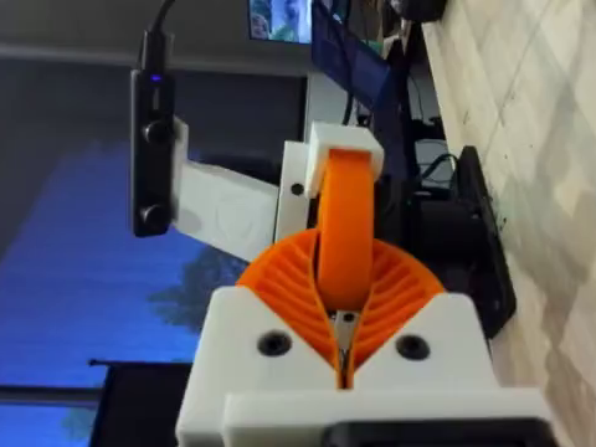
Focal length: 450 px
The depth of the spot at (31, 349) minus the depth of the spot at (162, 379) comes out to 57 cm.
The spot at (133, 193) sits 35 cm from the camera.
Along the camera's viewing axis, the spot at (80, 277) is 246 cm out.
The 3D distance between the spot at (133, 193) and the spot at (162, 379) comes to 151 cm.
